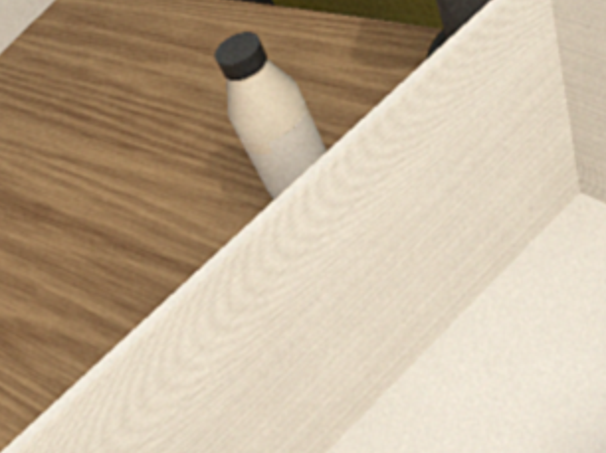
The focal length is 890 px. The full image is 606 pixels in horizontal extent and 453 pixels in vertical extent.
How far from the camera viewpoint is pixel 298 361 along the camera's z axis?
45.7cm

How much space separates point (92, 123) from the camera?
2.697ft

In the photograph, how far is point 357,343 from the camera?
48.3 cm

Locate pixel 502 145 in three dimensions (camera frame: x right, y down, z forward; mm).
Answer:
(109, -44, 496)

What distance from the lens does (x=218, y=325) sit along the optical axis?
0.409 metres

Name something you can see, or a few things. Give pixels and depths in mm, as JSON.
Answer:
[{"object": "bottle", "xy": [268, 113], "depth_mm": 570}]

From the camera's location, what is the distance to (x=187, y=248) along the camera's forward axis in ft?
2.192

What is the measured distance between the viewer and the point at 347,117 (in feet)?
2.309

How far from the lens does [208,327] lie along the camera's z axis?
406 mm

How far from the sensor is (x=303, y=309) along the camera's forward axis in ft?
1.455
